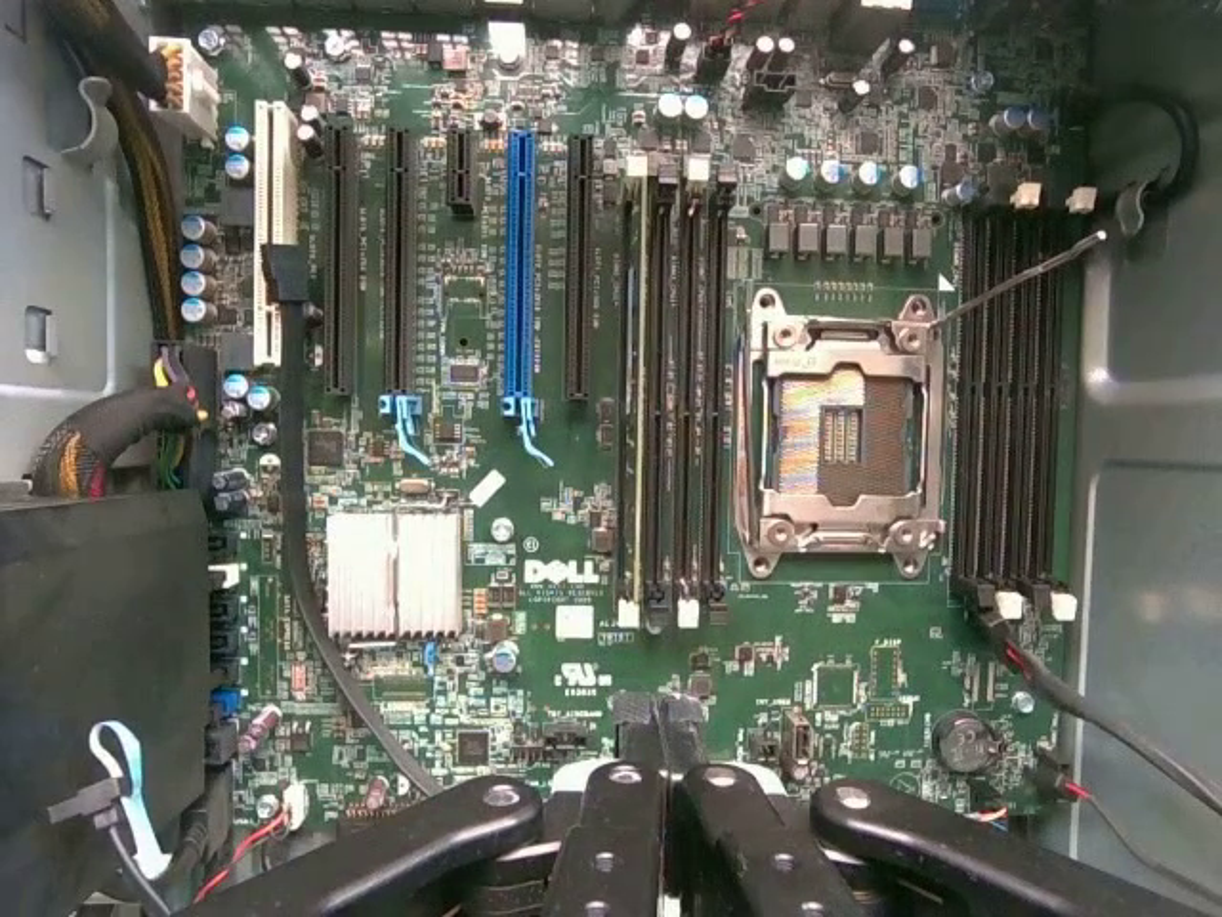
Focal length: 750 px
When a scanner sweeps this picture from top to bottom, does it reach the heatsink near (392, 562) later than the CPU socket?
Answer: yes
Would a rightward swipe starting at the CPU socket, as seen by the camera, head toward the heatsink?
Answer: no
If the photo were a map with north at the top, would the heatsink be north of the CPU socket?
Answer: no
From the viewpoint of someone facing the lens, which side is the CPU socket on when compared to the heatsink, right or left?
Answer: left
